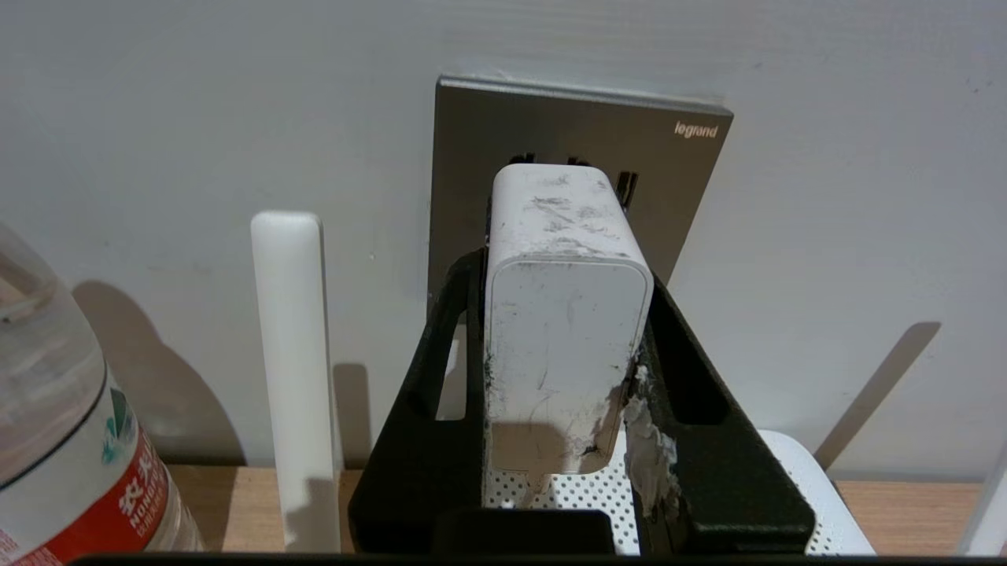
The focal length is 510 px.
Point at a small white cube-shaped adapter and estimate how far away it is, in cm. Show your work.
Pixel: (565, 314)
Endpoints: (483, 332), (641, 338)
Size in the image = sqrt((641 - 483)^2 + (338 - 332)^2) = 158 px
Physical size ≈ 3.0 cm
Depth = focal length * physical size / size in the image = 510 * 3.0 / 158 = 9.7 cm
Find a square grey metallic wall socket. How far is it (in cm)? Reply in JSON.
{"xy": [578, 134], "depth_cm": 14.7}
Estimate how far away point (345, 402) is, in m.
0.228
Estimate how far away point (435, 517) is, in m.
0.065
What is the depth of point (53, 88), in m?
0.145
